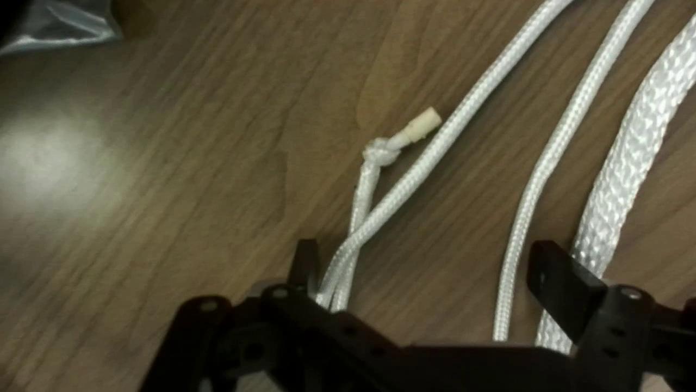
distance camera to the surface at (65, 293):
16.9 centimetres.
the surface at (116, 304) camera distance:
17.0 centimetres.
the surface at (373, 231) distance from lens:
15.5 centimetres.
real distance the surface at (159, 243) to the surface at (116, 304):
3.6 centimetres.
camera-to-surface at (31, 38) distance:
13.4 centimetres.
